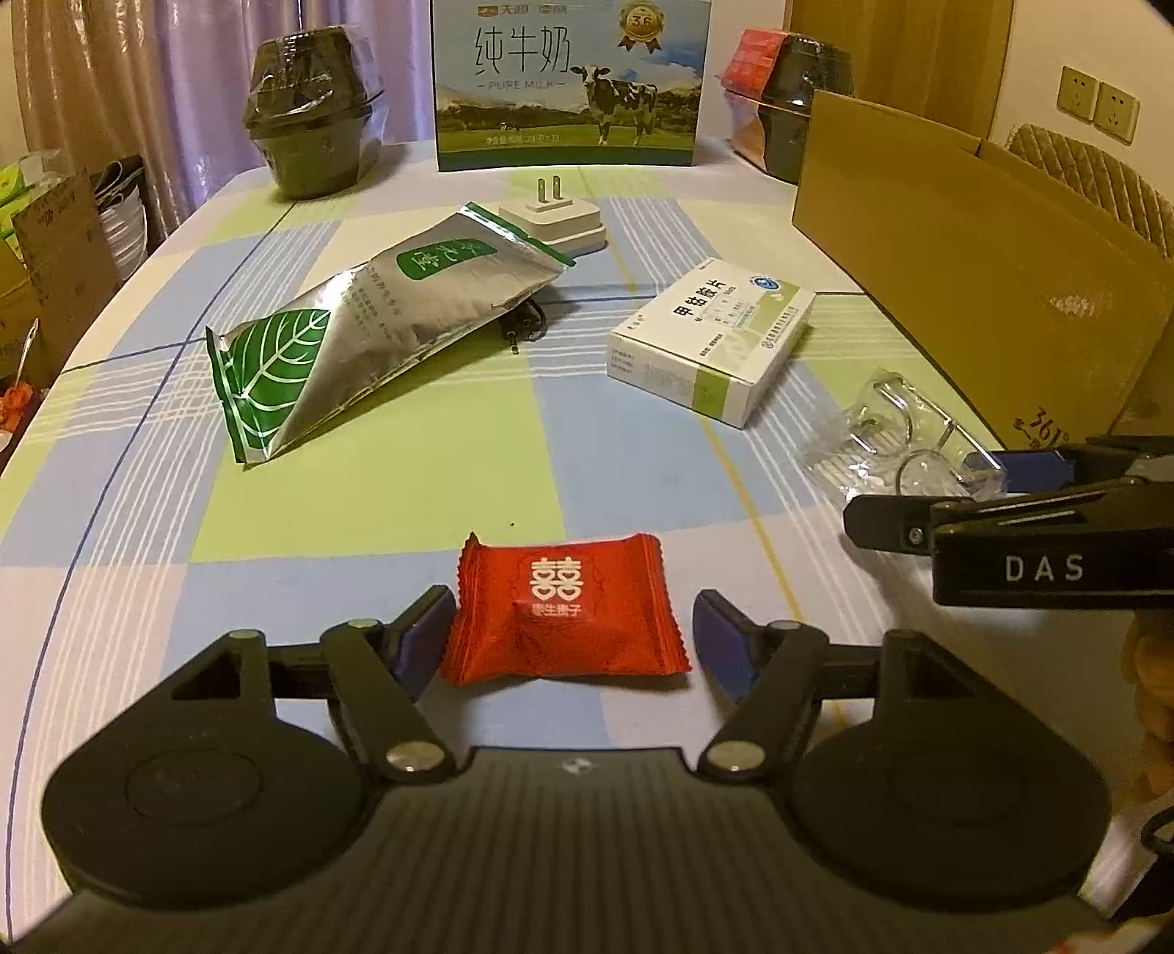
If this were one lens of a stereo pair, which would show the larger disparity between left and right images: the white plug adapter near column 572, row 227 or the red sachet near column 560, row 607?
=> The red sachet.
Which side edge of the image, right or left, would the silver-green foil bag near column 287, row 369 reach first if pushed sideways along the shortest route out?
=> Left.
Scanning this photo from top to bottom, which do you reach first, the red sachet near column 560, row 607 or the white plug adapter near column 572, row 227?
=> The white plug adapter.
